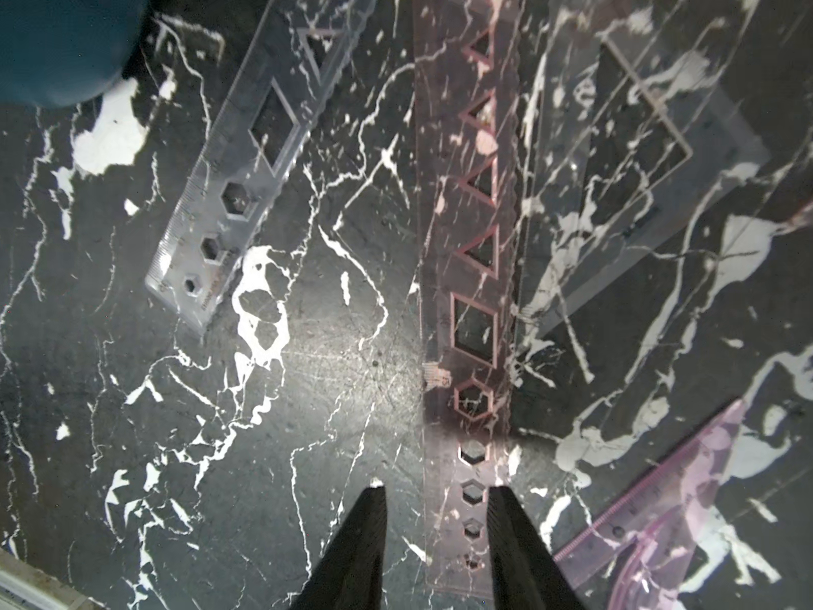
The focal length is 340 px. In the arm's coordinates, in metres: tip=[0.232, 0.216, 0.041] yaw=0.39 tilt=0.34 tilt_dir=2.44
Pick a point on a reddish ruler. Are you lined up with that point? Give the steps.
Reddish ruler: at (467, 264)
Where the gripper would land: (466, 440)
Error right in the image ≈ -0.001 m
Error up in the image ≈ 0.061 m
Image right, in the arm's axes = (cos(yaw), sin(yaw)) = (cos(0.39), sin(0.39)) = (0.925, 0.380)
Image up, in the arm's axes = (-sin(yaw), cos(yaw)) = (-0.380, 0.925)
Move = error right * image right + error up * image up = -0.001 * (0.925, 0.380) + 0.061 * (-0.380, 0.925) = (-0.024, 0.056) m
Target = tip + move = (0.232, 0.216) + (-0.024, 0.056) = (0.208, 0.272) m
Distance to move = sqrt((-0.024)^2 + 0.056^2) = 0.061 m
Lined up (within 0.02 m)? 0.061 >= 0.02, so no
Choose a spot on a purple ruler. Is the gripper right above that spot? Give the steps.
Purple ruler: at (667, 519)
Where the gripper would land: (466, 440)
Error right in the image ≈ 0.071 m
Error up in the image ≈ -0.021 m
Image right, in the arm's axes = (cos(yaw), sin(yaw)) = (cos(0.39), sin(0.39)) = (0.925, 0.380)
Image up, in the arm's axes = (-sin(yaw), cos(yaw)) = (-0.380, 0.925)
Move = error right * image right + error up * image up = 0.071 * (0.925, 0.380) + (-0.021) * (-0.380, 0.925) = (0.074, 0.008) m
Target = tip + move = (0.232, 0.216) + (0.074, 0.008) = (0.306, 0.224) m
Distance to move = sqrt(0.074^2 + 0.008^2) = 0.074 m
Lined up (within 0.02 m)? 0.074 >= 0.02, so no
